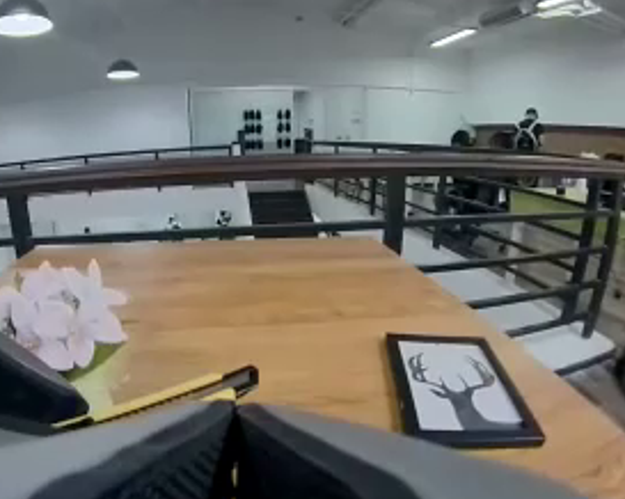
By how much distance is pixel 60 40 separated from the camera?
151.66 inches

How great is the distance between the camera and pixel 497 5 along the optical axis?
4.54 m

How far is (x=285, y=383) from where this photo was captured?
42.1cm

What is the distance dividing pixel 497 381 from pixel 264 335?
0.33m

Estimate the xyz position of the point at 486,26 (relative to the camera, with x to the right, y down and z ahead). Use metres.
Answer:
(2.773, -3.268, 4.654)

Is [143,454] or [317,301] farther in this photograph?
[317,301]

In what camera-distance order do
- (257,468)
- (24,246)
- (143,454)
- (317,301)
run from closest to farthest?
(143,454)
(257,468)
(317,301)
(24,246)

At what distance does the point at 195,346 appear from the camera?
0.47 m

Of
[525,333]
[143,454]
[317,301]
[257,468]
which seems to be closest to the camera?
[143,454]

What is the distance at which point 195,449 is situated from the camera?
3.04 inches

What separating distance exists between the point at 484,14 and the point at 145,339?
20.570 ft

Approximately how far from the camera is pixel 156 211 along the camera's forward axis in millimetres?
4855

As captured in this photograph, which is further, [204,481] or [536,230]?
[536,230]

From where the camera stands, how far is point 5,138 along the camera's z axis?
4.34 metres

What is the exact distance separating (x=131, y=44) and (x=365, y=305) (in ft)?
18.61

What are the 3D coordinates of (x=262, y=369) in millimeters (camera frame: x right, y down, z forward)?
(-62, 159, 443)

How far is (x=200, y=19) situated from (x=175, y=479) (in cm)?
582.0

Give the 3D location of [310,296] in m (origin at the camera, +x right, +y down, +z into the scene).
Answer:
(-0.003, 0.089, 0.664)

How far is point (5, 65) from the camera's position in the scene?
12.267 feet

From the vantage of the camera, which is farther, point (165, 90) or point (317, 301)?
point (165, 90)

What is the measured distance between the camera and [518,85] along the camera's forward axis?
16.646ft

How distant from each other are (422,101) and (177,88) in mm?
4286

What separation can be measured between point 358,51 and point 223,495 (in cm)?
636.2
